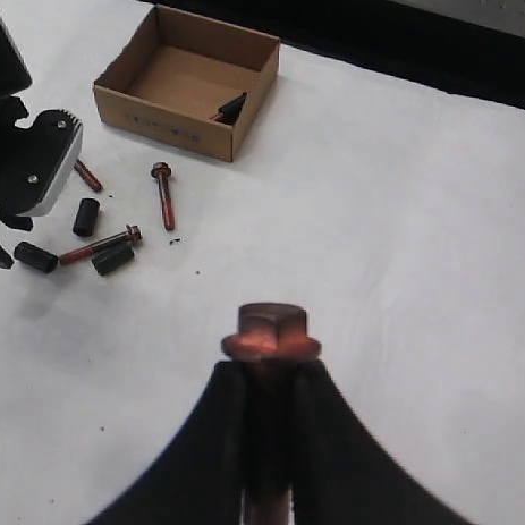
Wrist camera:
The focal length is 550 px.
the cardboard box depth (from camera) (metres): 0.635
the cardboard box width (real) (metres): 0.156
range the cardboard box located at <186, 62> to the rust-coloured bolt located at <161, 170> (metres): 0.165
